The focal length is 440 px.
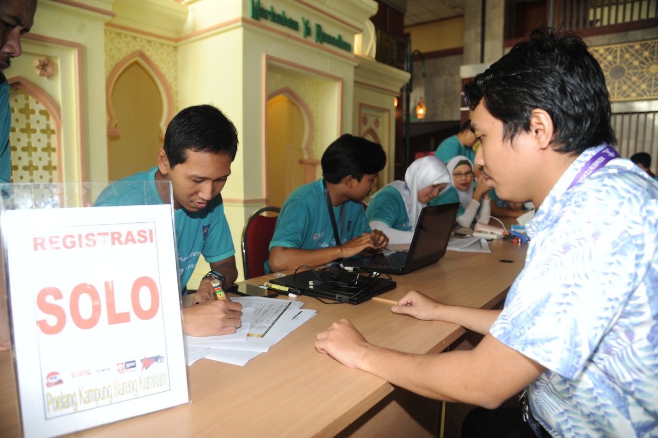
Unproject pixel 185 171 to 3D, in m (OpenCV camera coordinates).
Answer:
(-0.51, -0.17, 1.56)

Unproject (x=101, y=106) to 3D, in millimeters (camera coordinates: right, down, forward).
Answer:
(-2021, -996, 3898)

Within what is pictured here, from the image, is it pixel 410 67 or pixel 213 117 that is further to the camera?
pixel 410 67

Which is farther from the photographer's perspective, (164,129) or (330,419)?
(164,129)

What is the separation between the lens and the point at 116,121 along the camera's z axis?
4.88 meters

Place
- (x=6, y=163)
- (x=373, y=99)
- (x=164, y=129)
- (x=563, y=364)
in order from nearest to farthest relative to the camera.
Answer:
(x=563, y=364)
(x=6, y=163)
(x=164, y=129)
(x=373, y=99)

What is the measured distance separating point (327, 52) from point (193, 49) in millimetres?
1605

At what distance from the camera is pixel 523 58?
96 centimetres

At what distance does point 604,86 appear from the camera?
3.06 feet

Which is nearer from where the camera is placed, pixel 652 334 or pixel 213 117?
pixel 652 334

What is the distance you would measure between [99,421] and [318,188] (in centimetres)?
185

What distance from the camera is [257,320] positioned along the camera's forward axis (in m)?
1.35

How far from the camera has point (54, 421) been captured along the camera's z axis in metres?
0.75

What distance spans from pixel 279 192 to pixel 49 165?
12.9 ft

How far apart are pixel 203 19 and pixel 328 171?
3.06 m

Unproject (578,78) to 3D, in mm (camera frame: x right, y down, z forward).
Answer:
(514, -289, 904)

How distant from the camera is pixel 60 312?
78cm

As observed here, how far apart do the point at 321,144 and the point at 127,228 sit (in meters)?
5.18

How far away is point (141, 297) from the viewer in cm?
85

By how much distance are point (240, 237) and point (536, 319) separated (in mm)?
4233

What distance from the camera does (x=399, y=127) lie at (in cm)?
943

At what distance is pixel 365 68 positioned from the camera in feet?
22.4

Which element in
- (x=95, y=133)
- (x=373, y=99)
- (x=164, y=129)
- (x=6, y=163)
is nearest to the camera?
(x=6, y=163)
